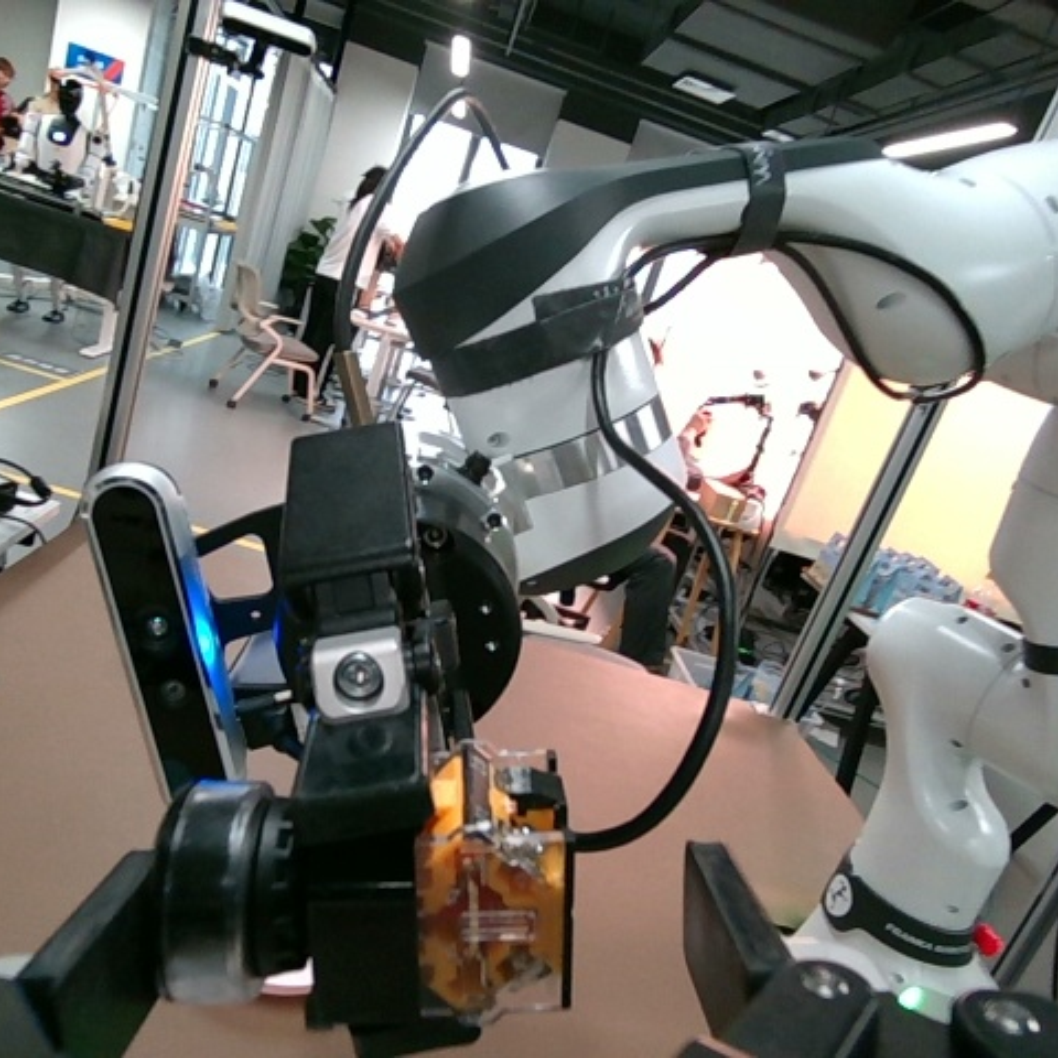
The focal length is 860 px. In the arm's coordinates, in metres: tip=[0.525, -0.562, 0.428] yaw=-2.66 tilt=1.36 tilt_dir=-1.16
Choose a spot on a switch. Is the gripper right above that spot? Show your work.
Switch: at (499, 884)
Spot straight below the gripper: (436, 861)
Error right in the picture ≈ 0.008 m
Error up in the picture ≈ -0.019 m
Picture right, in the arm's axes = (cos(yaw), sin(yaw)) = (cos(-2.66), sin(-2.66)) = (-0.886, -0.463)
Picture up, in the arm's axes = (-sin(yaw), cos(yaw)) = (0.463, -0.886)
Move = error right × picture right + error up × picture up = 0.008 × (-0.886, -0.463) + (-0.019) × (0.463, -0.886) = (-0.016, 0.013) m
Target = tip + move = (0.525, -0.562) + (-0.016, 0.013) = (0.509, -0.549) m
Distance to move = √((-0.016)² + 0.013²) = 0.021 m
Lined up (within 0.02 m)? 0.021 ≥ 0.02, so no
